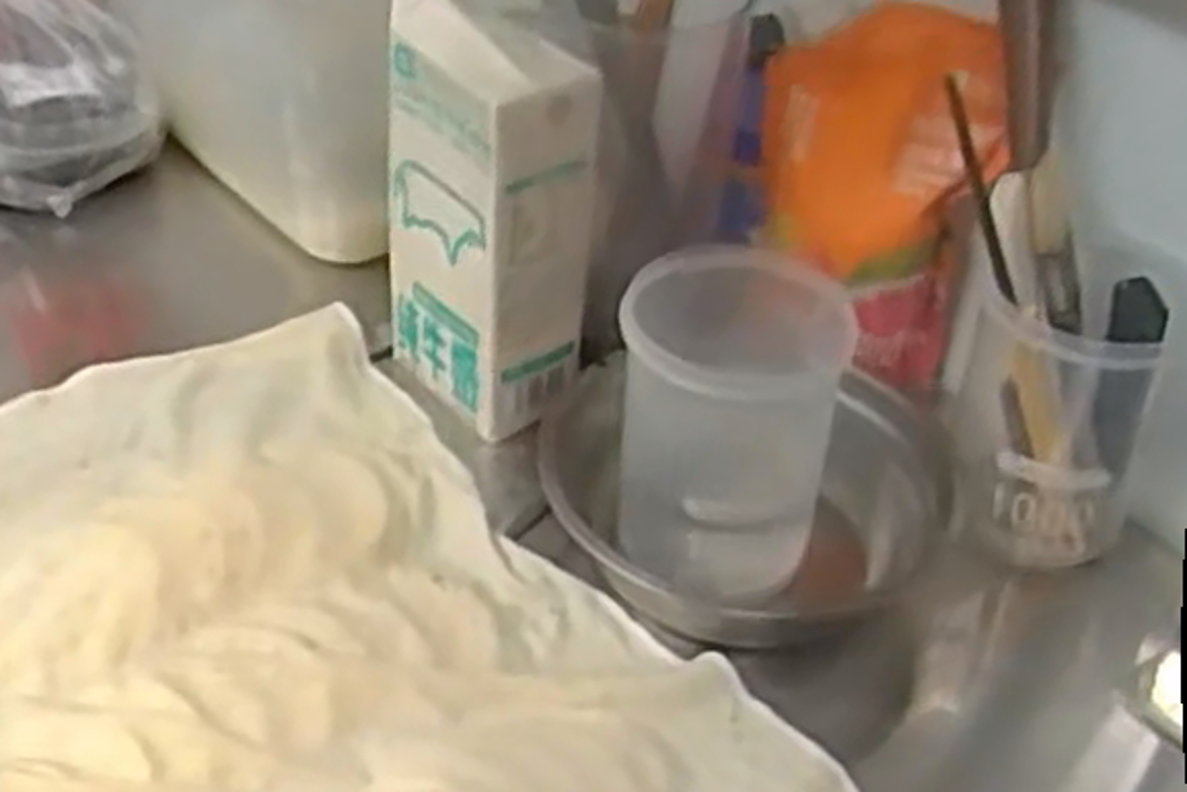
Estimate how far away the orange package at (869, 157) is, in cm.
69.1
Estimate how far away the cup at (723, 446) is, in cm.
64.3
